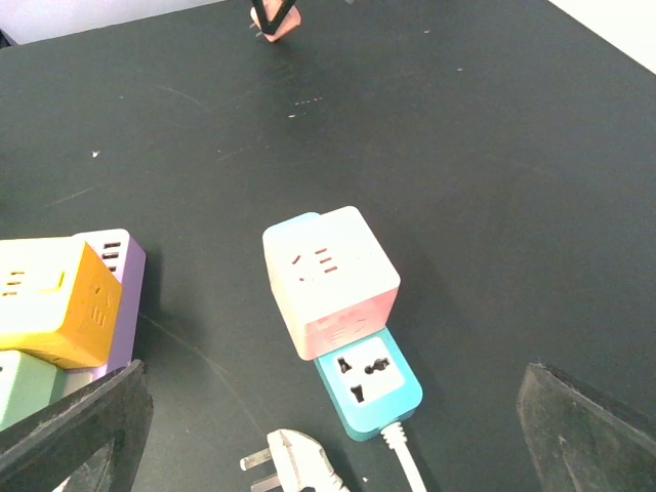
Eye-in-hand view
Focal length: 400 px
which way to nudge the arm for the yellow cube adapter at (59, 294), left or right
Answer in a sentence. Relative to the gripper, the yellow cube adapter at (59, 294) is on the left.
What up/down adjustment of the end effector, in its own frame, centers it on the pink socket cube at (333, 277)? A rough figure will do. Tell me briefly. You'd move 3 centimetres down.
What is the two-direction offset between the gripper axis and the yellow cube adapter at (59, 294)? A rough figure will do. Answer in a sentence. The gripper should go 15 centimetres to the left and 4 centimetres down.
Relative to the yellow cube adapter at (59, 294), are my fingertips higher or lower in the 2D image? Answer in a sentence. In the 2D image, the fingertips appear lower than the yellow cube adapter at (59, 294).
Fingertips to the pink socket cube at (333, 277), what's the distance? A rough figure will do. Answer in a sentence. The straight-line distance between the gripper tips and the pink socket cube at (333, 277) is 12 centimetres.
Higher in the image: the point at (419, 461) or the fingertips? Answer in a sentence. The fingertips are higher in the image.
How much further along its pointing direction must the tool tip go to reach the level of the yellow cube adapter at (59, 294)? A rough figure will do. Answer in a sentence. The approach-axis offset between the TCP and the yellow cube adapter at (59, 294) is 11 centimetres.
